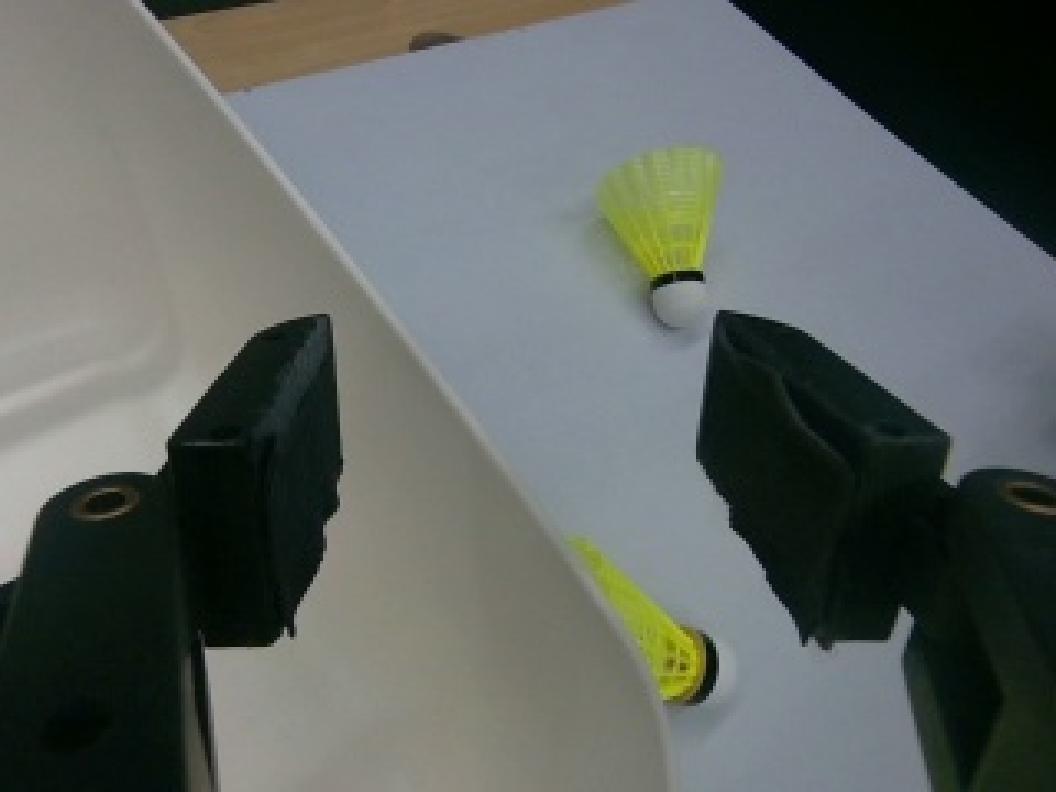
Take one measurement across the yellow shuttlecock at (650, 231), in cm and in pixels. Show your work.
Actual size: about 4.9 cm
Endpoints: (610, 227), (709, 239)
Size in pixels = sqrt((709 - 610)^2 + (239 - 227)^2) = 100 px
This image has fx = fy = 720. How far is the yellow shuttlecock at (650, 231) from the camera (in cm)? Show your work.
Distance = focal length * actual size / size in pixels = 720 * 4.9 / 100 = 35.3 cm
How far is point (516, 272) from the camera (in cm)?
36.5
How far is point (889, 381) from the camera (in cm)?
38.1
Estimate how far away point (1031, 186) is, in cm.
52.6
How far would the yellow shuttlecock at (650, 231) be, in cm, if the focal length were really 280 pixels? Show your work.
Distance = focal length * actual size / size in pixels = 280 * 4.9 / 100 = 13.7 cm
